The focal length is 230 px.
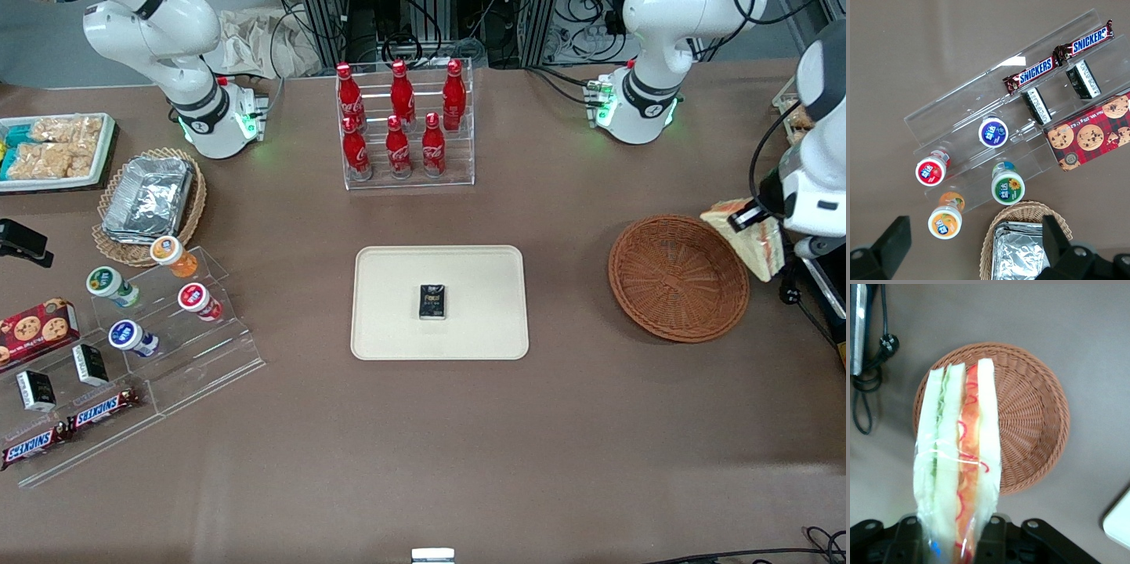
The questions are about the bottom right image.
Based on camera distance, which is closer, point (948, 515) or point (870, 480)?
point (948, 515)

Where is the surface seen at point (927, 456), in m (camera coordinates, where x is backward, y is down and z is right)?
(-0.138, 0.020, -0.039)

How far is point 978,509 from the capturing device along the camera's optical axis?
123 mm

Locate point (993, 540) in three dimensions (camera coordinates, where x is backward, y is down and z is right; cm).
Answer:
(-9.2, 4.8, 0.1)

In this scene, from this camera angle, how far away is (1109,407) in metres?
0.44

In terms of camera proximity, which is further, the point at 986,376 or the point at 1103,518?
the point at 1103,518

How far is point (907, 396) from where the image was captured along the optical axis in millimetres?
483

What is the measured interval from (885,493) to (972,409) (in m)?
0.50

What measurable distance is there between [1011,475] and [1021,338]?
26.9 centimetres

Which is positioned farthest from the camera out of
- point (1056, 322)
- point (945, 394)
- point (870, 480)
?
point (870, 480)

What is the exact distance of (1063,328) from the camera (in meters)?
0.42

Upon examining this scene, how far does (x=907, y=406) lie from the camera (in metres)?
0.49

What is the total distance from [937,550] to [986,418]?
0.08 metres

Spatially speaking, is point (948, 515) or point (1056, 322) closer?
point (948, 515)

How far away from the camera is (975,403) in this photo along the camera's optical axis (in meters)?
0.16

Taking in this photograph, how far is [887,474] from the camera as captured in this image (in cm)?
53.7

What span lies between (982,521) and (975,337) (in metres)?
0.39

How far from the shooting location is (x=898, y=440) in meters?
0.51

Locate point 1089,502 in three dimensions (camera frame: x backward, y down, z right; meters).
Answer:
(-0.493, 0.170, 0.215)

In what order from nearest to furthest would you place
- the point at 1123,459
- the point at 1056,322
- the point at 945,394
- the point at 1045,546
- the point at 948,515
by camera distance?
1. the point at 1045,546
2. the point at 948,515
3. the point at 945,394
4. the point at 1056,322
5. the point at 1123,459

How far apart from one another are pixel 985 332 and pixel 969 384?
0.30m

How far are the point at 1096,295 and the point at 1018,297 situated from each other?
0.441 feet

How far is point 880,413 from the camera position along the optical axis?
50.1 cm
